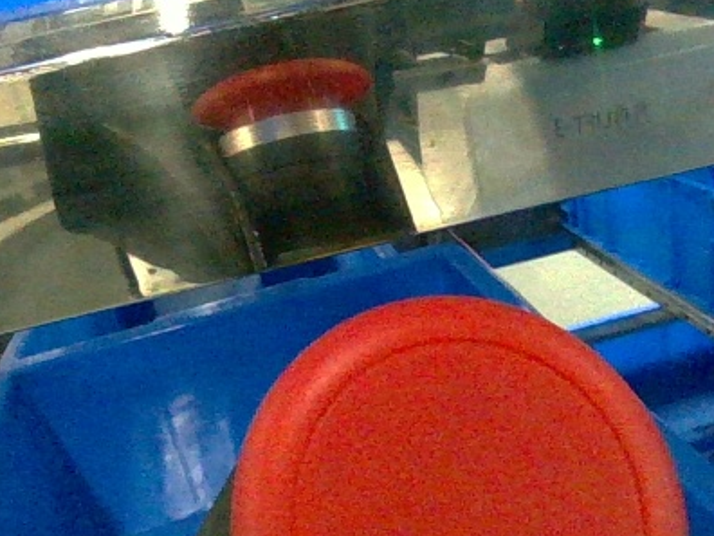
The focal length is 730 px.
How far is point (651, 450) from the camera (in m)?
0.065
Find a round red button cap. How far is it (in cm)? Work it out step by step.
Location: (458, 504)
Edges: (235, 494), (680, 494)
Span in the image = 680 - 235 = 445 px
Actual span ≈ 4.0 cm
Depth = focal length * actual span / span in the image = 730 * 4.0 / 445 = 6.6 cm
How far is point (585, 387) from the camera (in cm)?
6.6
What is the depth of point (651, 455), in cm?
6.5
